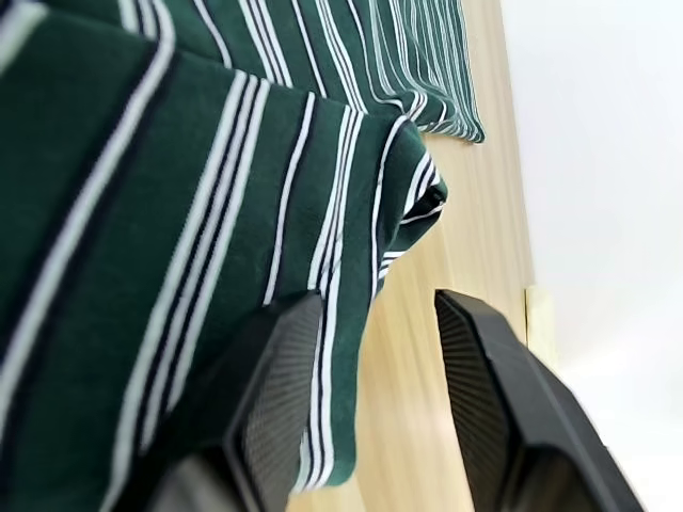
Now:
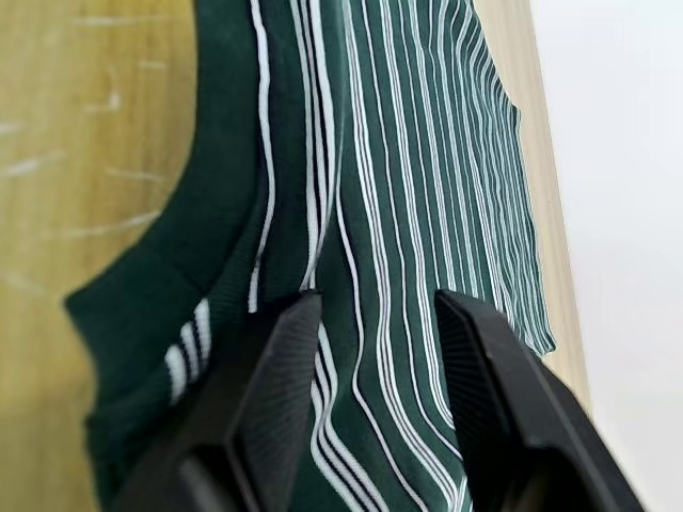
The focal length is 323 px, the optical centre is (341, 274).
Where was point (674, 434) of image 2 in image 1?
[590, 241]
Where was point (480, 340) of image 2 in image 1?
on the gripper
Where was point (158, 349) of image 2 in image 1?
moved
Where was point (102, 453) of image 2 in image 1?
out of view
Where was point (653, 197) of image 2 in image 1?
out of view
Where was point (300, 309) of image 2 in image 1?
on the gripper
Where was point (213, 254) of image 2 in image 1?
moved
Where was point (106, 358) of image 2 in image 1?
out of view
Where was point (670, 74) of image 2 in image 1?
out of view
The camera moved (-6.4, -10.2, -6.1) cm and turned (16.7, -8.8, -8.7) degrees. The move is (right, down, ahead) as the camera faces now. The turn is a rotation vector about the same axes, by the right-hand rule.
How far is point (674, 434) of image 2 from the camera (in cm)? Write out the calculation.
Same point in image 1: (590, 241)
Lens distortion: too large to triangulate
Depth ≈ 51.5 cm
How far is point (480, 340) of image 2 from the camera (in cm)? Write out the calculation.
Same point in image 1: it moves with the camera, so can't triangulate
Depth ≈ 6.7 cm
